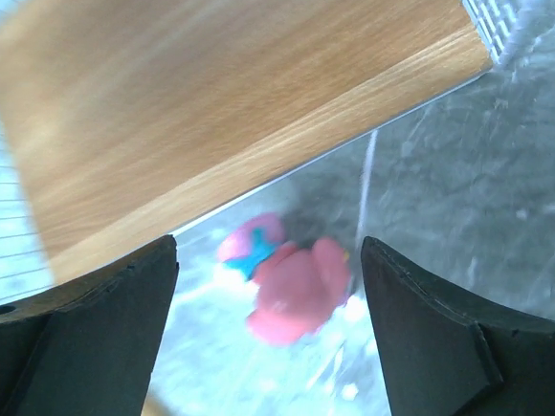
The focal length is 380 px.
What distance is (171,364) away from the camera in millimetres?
241

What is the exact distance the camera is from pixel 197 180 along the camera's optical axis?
0.684ft

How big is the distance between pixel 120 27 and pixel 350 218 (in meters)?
0.176

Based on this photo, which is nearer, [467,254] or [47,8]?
[467,254]

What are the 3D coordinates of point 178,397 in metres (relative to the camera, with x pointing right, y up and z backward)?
(-0.063, -0.121, -0.241)

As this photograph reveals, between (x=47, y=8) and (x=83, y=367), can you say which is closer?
(x=83, y=367)

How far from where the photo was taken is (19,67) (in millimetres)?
258

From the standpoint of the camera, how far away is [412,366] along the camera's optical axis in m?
0.092

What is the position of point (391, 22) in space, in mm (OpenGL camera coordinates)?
(51, 82, -163)

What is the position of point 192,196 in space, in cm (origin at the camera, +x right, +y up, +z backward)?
(-4.7, 0.6, -21.0)

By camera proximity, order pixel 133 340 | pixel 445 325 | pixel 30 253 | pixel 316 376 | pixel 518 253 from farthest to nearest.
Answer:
1. pixel 30 253
2. pixel 316 376
3. pixel 518 253
4. pixel 133 340
5. pixel 445 325

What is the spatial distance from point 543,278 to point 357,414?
0.370ft

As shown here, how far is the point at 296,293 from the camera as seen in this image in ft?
0.557

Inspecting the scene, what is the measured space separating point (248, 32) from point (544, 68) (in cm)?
13.6

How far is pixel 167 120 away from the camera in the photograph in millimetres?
213

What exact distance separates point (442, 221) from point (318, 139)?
0.070 m

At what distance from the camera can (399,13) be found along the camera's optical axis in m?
0.161

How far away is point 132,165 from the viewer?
8.85 inches

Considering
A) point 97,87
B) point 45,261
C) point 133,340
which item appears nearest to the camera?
point 133,340

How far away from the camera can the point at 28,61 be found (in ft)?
0.834

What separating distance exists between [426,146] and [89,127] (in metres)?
0.199

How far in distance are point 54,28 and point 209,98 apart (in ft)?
0.431

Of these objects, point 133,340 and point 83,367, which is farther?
point 133,340
